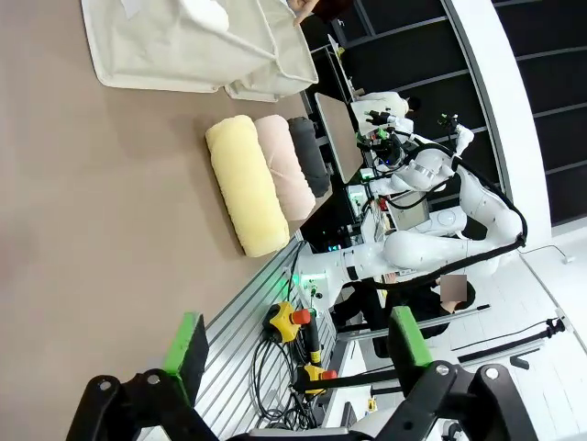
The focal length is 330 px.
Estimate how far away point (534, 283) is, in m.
3.463
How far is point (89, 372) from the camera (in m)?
0.230
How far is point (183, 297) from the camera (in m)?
0.372
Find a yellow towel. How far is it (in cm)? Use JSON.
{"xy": [243, 175], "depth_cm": 47.5}
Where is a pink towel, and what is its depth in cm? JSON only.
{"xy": [296, 197], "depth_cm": 66.0}
